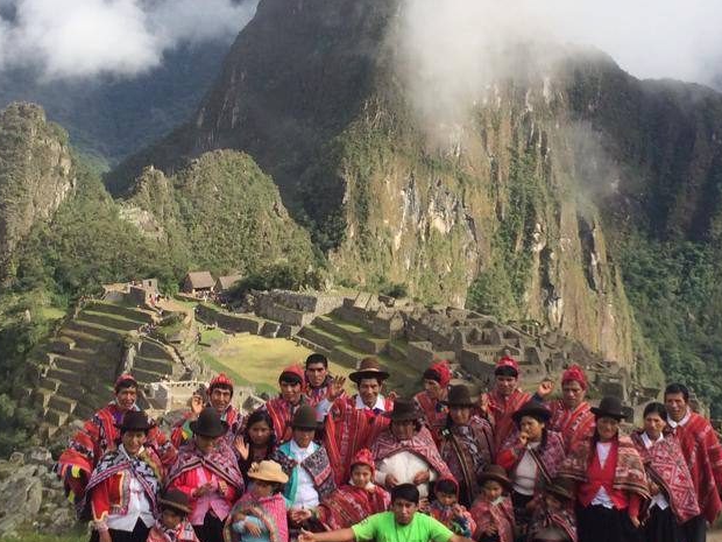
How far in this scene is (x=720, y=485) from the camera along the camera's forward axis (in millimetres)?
7772

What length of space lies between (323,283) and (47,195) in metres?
22.8

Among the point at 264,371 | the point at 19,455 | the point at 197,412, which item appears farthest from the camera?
the point at 264,371

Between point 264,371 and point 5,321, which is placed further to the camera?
point 5,321

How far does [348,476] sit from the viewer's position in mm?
7366

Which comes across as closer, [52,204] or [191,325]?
[191,325]

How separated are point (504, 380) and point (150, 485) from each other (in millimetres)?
3110

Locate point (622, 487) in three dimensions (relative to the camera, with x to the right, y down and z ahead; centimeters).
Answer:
(196, 163, 683)

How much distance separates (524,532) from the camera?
7086 mm

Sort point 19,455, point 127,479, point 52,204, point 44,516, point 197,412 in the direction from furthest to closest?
1. point 52,204
2. point 19,455
3. point 44,516
4. point 197,412
5. point 127,479

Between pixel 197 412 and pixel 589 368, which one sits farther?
pixel 589 368

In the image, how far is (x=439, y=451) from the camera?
7.56m

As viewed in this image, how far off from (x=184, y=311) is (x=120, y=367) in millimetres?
6337

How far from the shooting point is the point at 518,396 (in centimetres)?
806

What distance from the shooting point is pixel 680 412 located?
766cm

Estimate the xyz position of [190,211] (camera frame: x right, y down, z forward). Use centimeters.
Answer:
(-1327, -462, 7213)

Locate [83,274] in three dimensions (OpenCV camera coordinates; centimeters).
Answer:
(-1666, 22, 5583)

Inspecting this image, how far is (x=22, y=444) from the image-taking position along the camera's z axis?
31701 millimetres

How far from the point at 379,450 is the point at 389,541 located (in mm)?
853

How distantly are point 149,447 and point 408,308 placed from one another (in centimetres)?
4210

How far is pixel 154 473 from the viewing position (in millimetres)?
6721

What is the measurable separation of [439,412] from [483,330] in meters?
33.9

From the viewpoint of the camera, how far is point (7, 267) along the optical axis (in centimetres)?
5953
